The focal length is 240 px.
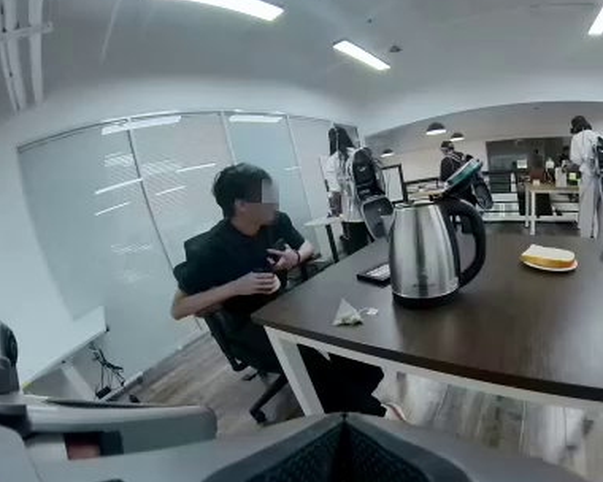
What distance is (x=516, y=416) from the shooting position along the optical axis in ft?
2.027

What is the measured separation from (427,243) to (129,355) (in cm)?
272.2

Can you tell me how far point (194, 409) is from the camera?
0.398 feet

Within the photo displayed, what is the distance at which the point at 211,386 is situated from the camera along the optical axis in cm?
152.7

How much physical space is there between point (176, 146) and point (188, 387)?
2360 millimetres

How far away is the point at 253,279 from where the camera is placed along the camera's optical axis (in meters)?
0.913

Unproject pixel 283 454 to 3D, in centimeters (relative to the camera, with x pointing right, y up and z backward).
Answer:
(-0.9, -6.7, -5.8)

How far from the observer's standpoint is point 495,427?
0.621 m

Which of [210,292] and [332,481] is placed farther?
[210,292]

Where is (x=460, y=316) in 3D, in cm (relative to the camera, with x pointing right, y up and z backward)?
(27.9, -12.2, -34.7)

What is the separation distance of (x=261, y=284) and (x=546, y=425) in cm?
141.6

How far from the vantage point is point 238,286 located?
2.991 ft

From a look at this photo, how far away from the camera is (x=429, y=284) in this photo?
15.70 inches

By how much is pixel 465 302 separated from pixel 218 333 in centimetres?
102.0

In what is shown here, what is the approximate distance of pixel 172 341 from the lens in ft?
7.516

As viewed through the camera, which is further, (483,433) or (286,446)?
(483,433)

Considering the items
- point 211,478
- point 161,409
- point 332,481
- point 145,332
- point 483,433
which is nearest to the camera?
point 211,478

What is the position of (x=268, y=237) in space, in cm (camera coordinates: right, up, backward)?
(-13.9, 1.8, -106.2)

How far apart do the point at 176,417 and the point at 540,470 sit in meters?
0.175

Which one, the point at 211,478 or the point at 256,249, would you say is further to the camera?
the point at 256,249

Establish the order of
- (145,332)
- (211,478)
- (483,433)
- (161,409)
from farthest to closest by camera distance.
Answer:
(145,332) → (483,433) → (161,409) → (211,478)

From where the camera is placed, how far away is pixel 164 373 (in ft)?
6.245

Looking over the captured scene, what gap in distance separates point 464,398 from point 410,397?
0.290m
